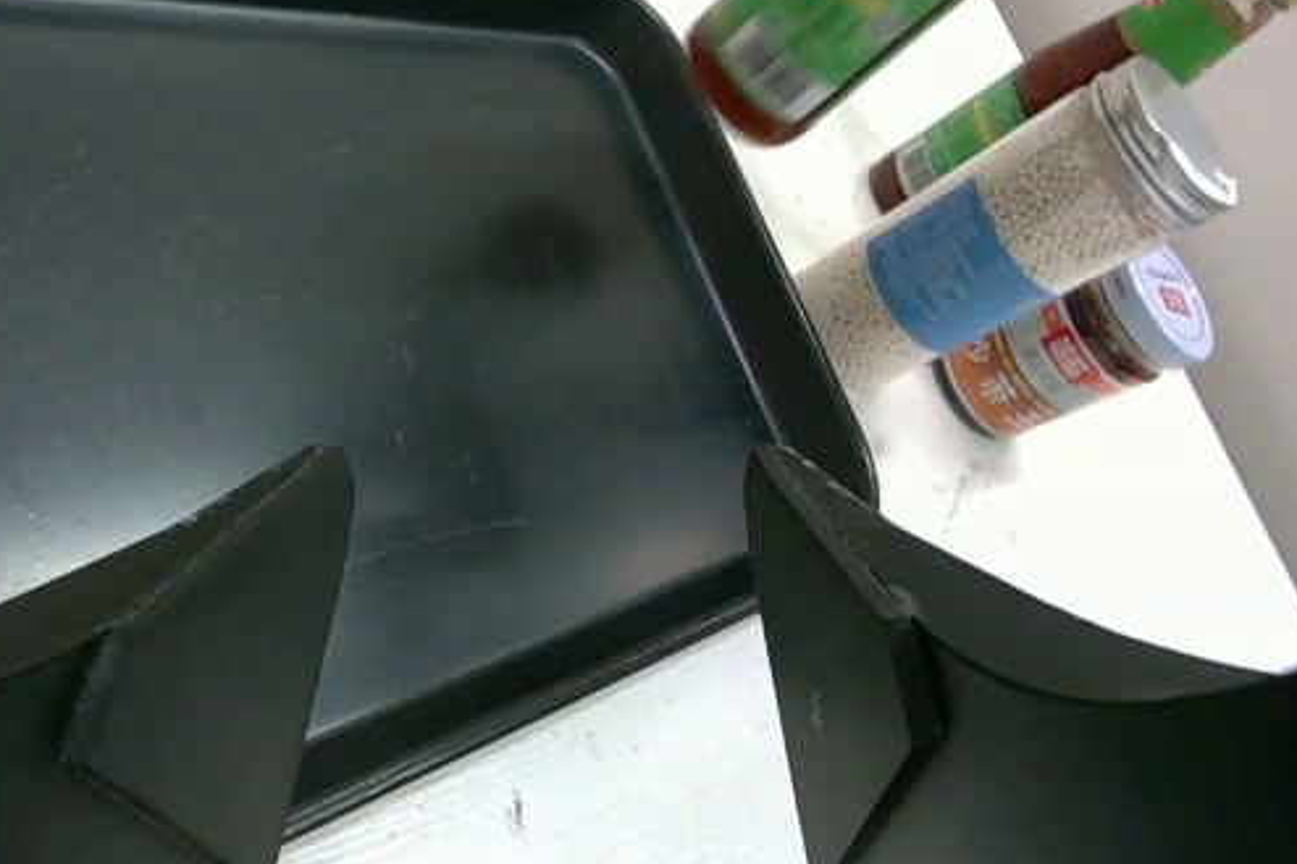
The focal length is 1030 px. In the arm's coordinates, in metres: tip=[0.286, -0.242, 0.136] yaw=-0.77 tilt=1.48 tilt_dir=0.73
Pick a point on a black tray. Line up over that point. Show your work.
Black tray: pixel (156, 198)
Where the gripper would land: (244, 669)
Error right in the image ≈ -0.046 m
Error up in the image ≈ 0.115 m
Image right, in the arm's axes = (cos(yaw), sin(yaw)) = (cos(-0.77), sin(-0.77)) = (0.718, -0.696)
Image up, in the arm's axes = (-sin(yaw), cos(yaw)) = (0.696, 0.718)
Move = error right · image right + error up · image up = -0.046 · (0.718, -0.696) + 0.115 · (0.696, 0.718) = (0.047, 0.115) m
New position = tip + move = (0.286, -0.242) + (0.047, 0.115) = (0.333, -0.127) m
Distance to move = √(0.047² + 0.115²) = 0.124 m
Lined up before the move (within 0.02 m)? 0.124 ≥ 0.02, so no
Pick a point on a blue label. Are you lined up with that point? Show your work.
Blue label: pixel (943, 269)
Where the gripper would land: (244, 669)
Error right in the image ≈ 0.200 m
Error up in the image ≈ 0.156 m
Image right, in the arm's axes = (cos(yaw), sin(yaw)) = (cos(-0.77), sin(-0.77)) = (0.718, -0.696)
Image up, in the arm's axes = (-sin(yaw), cos(yaw)) = (0.696, 0.718)
Move = error right · image right + error up · image up = 0.200 · (0.718, -0.696) + 0.156 · (0.696, 0.718) = (0.252, -0.027) m
New position = tip + move = (0.286, -0.242) + (0.252, -0.027) = (0.538, -0.269) m
Distance to move = √(0.252² + (-0.027)²) = 0.253 m
Lined up (within 0.02 m)? 0.253 ≥ 0.02, so no
